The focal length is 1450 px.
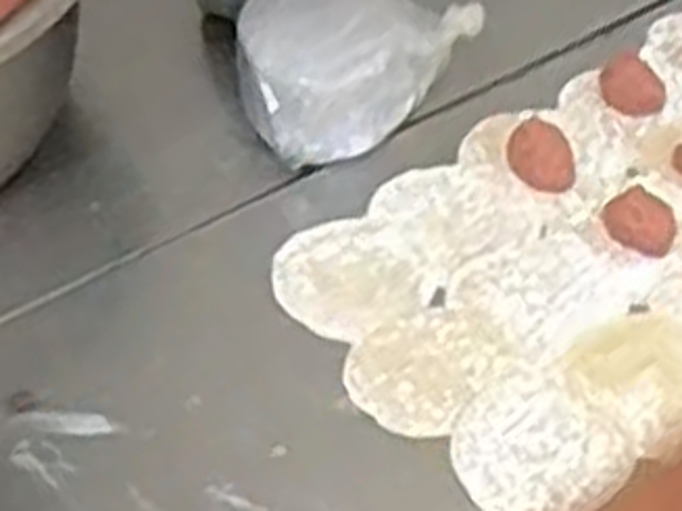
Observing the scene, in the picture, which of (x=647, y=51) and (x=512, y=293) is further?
(x=647, y=51)

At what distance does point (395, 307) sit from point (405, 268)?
0.078 ft

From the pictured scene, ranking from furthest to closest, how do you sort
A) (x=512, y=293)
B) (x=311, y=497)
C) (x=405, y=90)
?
(x=405, y=90) > (x=512, y=293) > (x=311, y=497)

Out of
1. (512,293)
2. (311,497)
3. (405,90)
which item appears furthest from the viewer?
(405,90)

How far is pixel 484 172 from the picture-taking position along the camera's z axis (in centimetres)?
72.0

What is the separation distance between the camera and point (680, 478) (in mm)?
300

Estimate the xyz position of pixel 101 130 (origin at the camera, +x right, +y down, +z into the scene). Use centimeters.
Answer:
(-12.3, -6.4, 74.6)

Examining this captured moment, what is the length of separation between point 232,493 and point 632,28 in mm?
366

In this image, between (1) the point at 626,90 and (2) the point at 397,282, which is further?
(1) the point at 626,90

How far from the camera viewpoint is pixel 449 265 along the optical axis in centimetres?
67.8

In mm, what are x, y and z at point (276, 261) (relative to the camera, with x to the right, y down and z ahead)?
(-30, 3, 681)

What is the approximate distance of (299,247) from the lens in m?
0.688

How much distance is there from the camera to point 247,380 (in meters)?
0.642

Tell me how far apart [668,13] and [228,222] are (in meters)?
0.285

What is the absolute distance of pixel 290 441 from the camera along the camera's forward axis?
62.0 centimetres

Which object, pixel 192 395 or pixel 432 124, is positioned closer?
pixel 192 395

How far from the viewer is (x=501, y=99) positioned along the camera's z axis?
0.766 metres

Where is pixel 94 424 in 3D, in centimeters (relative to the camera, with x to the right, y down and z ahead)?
(-10.5, 7.2, 62.0)

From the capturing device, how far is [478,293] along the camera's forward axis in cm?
67.0

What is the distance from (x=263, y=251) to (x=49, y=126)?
130mm

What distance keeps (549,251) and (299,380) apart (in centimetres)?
13.8

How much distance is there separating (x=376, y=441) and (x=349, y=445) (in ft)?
0.039

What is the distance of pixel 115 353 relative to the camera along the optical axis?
66.1 cm
